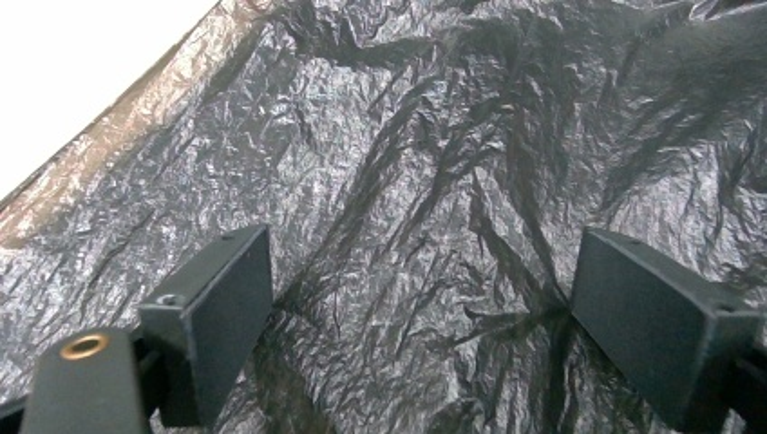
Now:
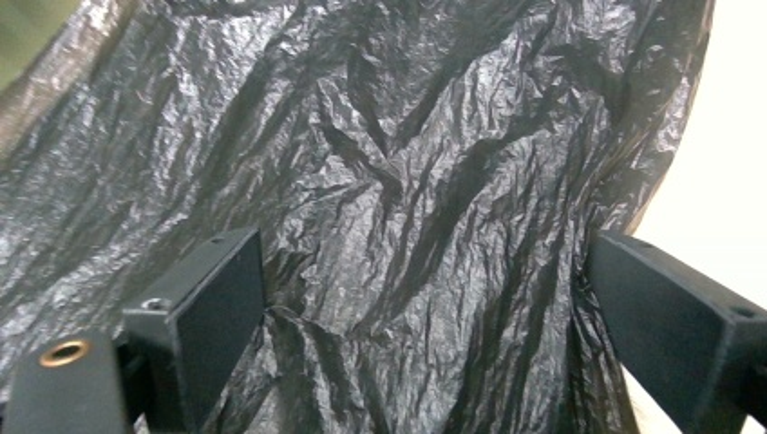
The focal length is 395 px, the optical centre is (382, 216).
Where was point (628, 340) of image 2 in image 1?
on the gripper
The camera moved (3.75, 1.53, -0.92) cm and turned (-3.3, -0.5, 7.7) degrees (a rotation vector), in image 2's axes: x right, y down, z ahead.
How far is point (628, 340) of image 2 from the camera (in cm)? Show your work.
Same point in image 1: it moves with the camera, so can't triangulate
Depth by eye: about 7.8 cm
